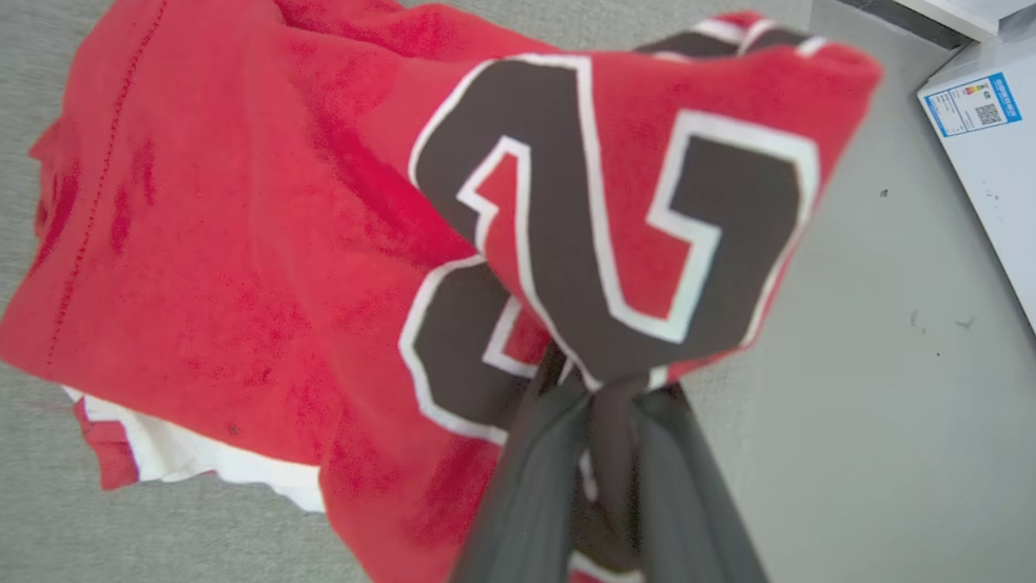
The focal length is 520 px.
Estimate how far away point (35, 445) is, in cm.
15.8
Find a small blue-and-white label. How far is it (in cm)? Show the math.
Position in the image: (969, 104)
Edge pixels: (931, 119), (1011, 96)
Size in pixels = sqrt((1011 - 931)**2 + (119 - 96)**2) = 83 px
Real size ~ 9.9 cm
Distance = focal length * real size / size in pixels = 520 * 9.9 / 83 = 62.0 cm
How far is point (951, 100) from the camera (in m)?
0.66
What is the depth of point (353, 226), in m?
0.13
